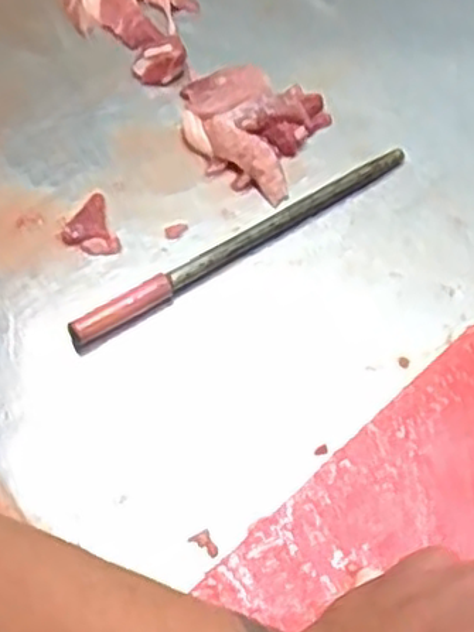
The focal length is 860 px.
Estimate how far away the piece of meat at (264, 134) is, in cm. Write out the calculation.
Edge pixels: (183, 87), (296, 153)
Actual span ≈ 9.6 cm
Span in the image = √((296 - 183)² + (153 - 87)²) = 131 px
Distance = focal length × actual span / span in the image = 860 × 9.6 / 131 = 63.0 cm
